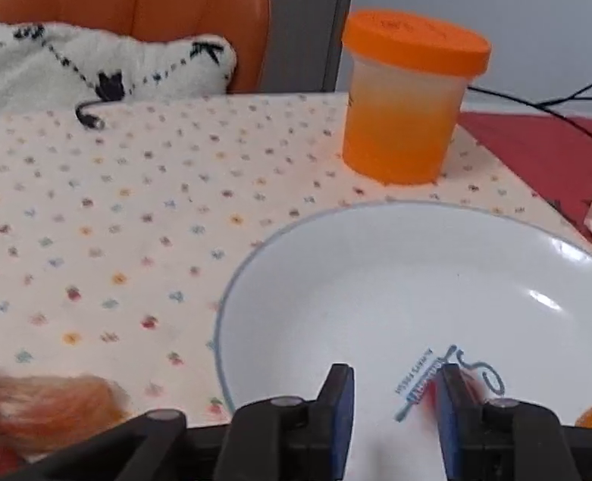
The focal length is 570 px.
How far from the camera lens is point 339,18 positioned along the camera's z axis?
1.733 meters

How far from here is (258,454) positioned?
0.086m

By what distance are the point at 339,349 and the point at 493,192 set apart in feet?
0.694

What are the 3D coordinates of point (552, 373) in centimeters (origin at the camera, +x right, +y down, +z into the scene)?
(11.7, 6.3, 23.7)

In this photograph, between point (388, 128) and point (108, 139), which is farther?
point (108, 139)

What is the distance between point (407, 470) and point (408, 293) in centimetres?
9.9

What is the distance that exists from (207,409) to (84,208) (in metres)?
0.169

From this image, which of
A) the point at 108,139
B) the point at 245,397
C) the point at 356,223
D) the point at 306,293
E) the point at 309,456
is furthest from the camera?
the point at 108,139

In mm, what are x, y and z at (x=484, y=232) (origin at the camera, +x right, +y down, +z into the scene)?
(98, -4, 284)

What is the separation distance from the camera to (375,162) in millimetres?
389

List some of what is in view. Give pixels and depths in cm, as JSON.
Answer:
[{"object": "counter", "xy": [26, 207], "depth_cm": 32.3}]

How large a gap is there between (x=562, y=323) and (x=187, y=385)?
7.08 inches

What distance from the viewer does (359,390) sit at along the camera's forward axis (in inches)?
8.88

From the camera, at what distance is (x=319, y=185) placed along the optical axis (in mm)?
379

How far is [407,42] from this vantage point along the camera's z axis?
0.331m

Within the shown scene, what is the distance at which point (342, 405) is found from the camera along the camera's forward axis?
0.121 metres

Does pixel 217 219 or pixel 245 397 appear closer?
pixel 245 397

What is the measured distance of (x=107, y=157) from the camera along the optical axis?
0.383 metres
